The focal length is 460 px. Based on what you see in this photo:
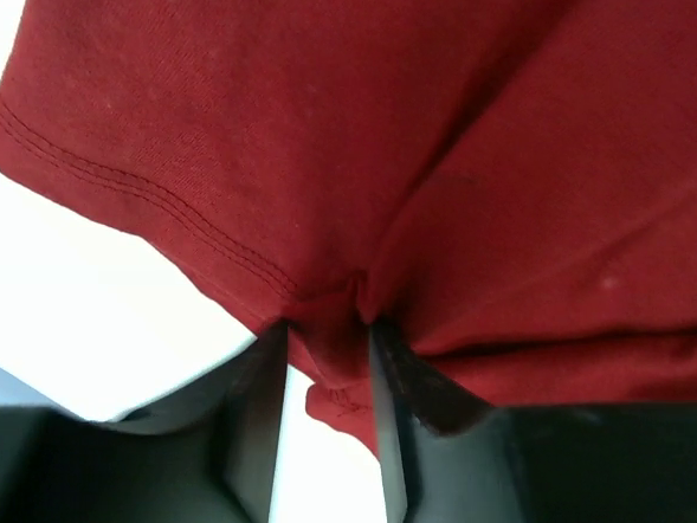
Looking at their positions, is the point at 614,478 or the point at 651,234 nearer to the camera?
the point at 614,478

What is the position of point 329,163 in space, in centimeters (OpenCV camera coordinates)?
(-0.4, -2.3, 11.0)

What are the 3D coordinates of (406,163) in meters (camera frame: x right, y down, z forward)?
(0.013, -0.022, 0.104)

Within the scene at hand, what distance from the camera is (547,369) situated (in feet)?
0.388

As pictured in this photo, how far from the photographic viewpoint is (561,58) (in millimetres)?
80

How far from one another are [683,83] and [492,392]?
8.4 centimetres

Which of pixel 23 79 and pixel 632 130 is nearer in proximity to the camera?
pixel 632 130

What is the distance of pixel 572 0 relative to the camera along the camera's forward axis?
7.5 centimetres

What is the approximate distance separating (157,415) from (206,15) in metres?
0.076

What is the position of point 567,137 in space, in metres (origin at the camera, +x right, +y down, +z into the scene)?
(0.041, -0.023, 0.086)

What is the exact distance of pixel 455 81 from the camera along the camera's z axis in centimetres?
8.9

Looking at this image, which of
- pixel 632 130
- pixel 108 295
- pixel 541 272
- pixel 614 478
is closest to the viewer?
pixel 614 478

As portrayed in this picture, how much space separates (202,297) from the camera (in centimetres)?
17.9

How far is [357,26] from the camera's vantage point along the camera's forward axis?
87 millimetres

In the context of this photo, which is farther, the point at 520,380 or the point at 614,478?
the point at 520,380

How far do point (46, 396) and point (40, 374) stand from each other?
0.045 meters

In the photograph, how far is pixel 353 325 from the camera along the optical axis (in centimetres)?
14.0

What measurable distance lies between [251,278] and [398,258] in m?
0.048

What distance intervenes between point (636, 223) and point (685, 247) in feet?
0.044

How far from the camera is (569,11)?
0.076 m

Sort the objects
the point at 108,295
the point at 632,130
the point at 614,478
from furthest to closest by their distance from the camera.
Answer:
the point at 108,295, the point at 632,130, the point at 614,478

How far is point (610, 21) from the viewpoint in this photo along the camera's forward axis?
0.074 meters
